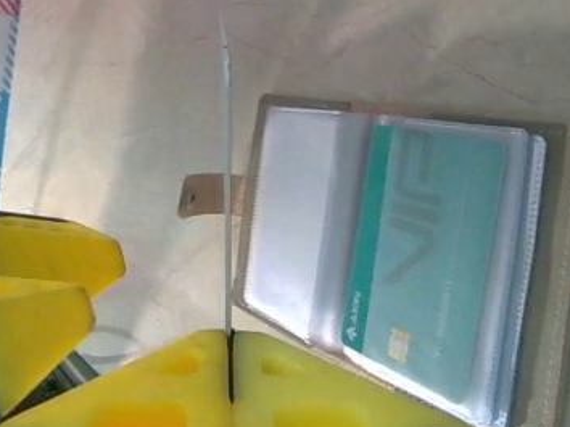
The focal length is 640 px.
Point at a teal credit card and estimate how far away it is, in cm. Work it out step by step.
Location: (432, 189)
Edge pixels: (404, 376), (442, 129)
Apparent span = sqrt((442 - 404)^2 + (376 - 129)^2) = 250 px
Physical span: about 8.8 cm
Distance from the camera = focal length * physical span / apparent span = 640 * 8.8 / 250 = 22.5 cm
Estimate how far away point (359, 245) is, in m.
0.244
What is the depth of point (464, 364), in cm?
20.3
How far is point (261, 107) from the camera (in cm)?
31.2
